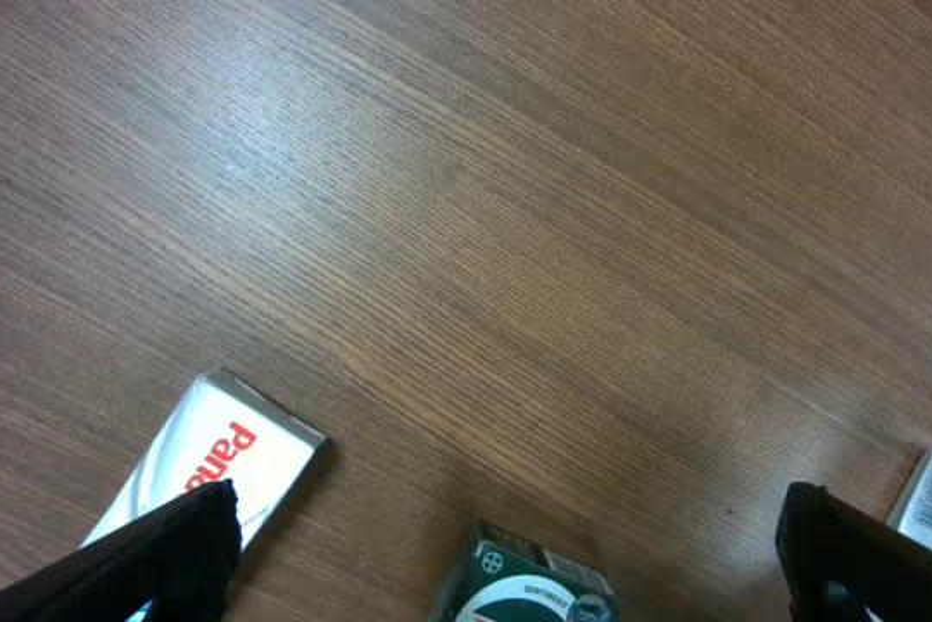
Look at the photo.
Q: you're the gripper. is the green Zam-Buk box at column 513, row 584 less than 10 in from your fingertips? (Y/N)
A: Y
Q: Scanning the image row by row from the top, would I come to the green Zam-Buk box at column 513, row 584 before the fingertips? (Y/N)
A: N
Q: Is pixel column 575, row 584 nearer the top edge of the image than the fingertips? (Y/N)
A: N
